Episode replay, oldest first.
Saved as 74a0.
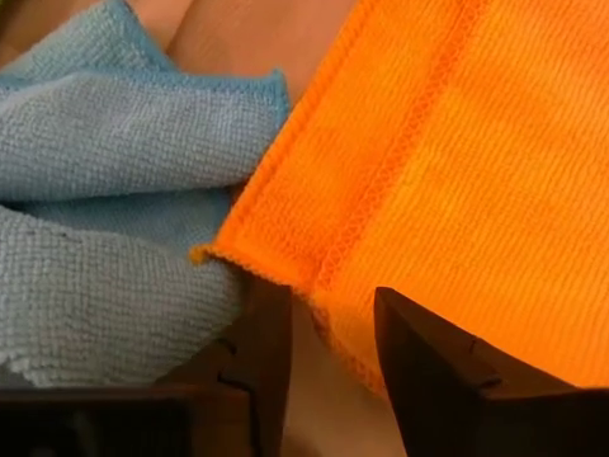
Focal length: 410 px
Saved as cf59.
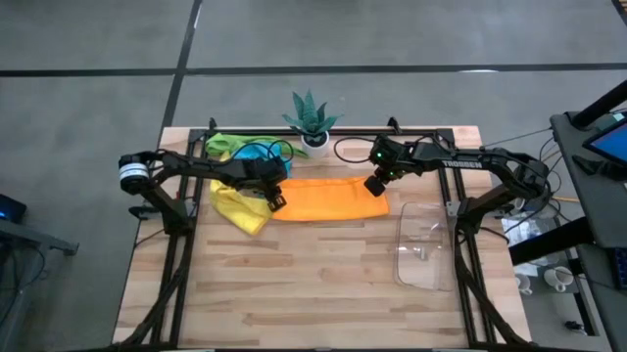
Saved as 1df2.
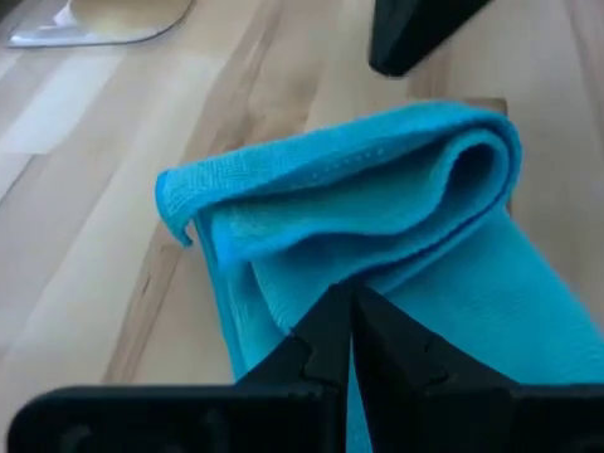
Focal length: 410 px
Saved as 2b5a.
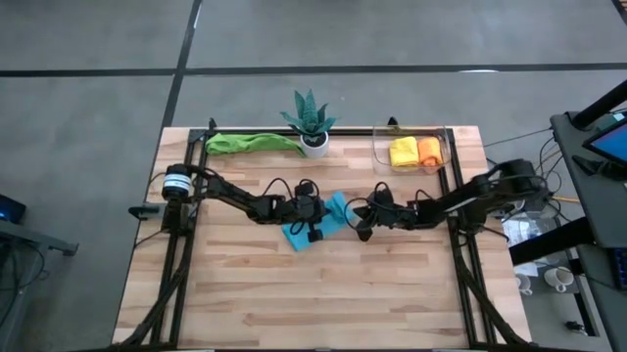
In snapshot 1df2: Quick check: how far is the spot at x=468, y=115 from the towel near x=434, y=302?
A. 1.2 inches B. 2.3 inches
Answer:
B
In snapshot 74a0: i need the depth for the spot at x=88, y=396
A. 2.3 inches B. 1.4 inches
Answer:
B
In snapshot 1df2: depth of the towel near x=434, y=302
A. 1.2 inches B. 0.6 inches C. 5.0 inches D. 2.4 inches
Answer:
C
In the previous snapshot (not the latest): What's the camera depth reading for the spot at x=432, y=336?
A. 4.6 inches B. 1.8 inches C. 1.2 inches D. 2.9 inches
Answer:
D
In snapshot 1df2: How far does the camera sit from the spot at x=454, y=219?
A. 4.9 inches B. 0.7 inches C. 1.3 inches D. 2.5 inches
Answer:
A
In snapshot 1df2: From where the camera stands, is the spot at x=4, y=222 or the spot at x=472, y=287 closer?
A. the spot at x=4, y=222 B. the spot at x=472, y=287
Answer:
B
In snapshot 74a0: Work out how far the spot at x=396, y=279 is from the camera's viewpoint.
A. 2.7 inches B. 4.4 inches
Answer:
B
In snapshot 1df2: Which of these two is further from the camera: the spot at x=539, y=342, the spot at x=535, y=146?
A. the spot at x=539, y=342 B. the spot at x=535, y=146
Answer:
B
